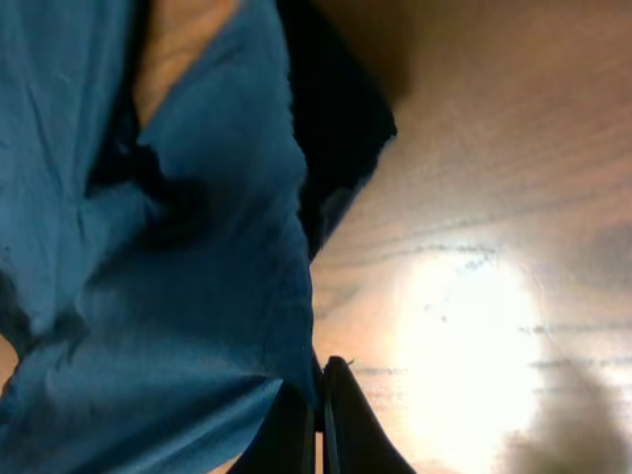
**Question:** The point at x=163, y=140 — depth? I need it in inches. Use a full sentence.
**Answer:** The range from the camera to the point at x=163, y=140 is 12 inches.

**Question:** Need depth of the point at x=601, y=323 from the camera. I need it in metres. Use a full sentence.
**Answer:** The z-distance from the camera to the point at x=601, y=323 is 0.22 metres.

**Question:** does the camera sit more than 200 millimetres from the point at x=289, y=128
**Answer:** Yep.

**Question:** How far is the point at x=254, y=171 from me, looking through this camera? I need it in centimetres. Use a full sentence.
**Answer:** The distance from the camera to the point at x=254, y=171 is 27 centimetres.

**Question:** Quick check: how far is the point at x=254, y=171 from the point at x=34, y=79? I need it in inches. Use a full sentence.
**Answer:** The Euclidean distance from the point at x=254, y=171 to the point at x=34, y=79 measures 8 inches.

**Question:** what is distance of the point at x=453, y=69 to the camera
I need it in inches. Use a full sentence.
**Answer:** The point at x=453, y=69 has a depth from the camera of 9 inches.

